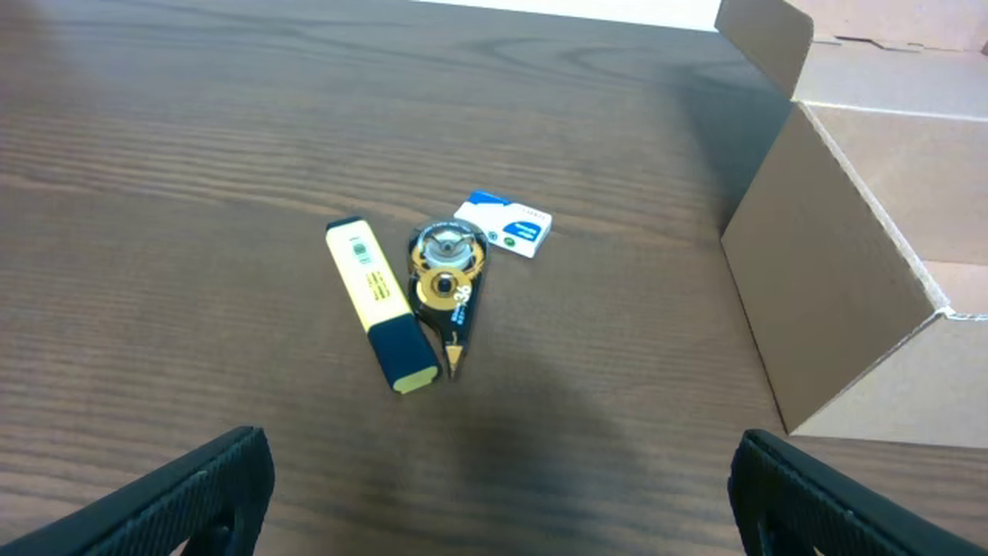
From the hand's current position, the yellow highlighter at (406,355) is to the left.
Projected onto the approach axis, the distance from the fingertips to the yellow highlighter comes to twelve centimetres.
